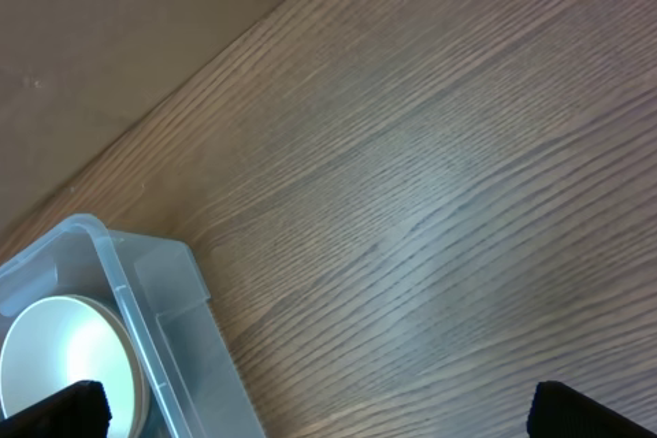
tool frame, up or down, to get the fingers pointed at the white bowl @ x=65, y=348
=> Down.
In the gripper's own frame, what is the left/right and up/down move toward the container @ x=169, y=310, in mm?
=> 137 mm to the left, then 159 mm down.
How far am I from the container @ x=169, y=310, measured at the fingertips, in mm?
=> ~352 mm.
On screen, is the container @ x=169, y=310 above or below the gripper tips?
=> Above.
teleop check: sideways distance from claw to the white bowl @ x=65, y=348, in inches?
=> 9.9 in to the left.
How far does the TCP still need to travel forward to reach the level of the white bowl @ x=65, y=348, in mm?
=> ~287 mm.
